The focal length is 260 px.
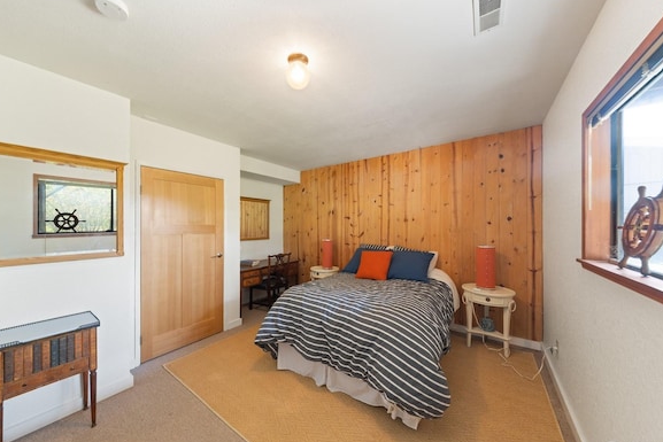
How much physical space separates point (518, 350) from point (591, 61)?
2.55m

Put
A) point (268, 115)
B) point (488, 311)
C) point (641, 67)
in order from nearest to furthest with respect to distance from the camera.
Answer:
1. point (641, 67)
2. point (268, 115)
3. point (488, 311)

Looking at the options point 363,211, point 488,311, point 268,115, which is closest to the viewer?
point 268,115

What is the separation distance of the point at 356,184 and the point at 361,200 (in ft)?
0.88

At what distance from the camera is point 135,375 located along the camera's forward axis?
83.7 inches

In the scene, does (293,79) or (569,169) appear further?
(569,169)

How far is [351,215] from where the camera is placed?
4.05 m

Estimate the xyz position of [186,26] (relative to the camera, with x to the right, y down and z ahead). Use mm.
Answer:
(-762, -1013, 1326)

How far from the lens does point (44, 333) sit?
145 centimetres

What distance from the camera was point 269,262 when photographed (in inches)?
153

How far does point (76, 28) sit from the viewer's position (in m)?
1.32

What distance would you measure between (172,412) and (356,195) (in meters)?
3.23

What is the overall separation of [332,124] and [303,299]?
1.74 meters

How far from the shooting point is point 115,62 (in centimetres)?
159

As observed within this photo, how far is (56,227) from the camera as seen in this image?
1.70 meters

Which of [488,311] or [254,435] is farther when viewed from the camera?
[488,311]

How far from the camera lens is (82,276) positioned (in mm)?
1796

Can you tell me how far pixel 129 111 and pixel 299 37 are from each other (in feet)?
5.27

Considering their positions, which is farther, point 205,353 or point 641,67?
point 205,353

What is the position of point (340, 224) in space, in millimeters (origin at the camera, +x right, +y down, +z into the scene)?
(129, 60, 4147)

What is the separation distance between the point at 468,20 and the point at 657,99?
846 millimetres

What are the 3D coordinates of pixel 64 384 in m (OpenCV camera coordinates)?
(-1.85, 1.13, 1.67)

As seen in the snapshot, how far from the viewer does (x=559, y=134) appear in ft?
7.06
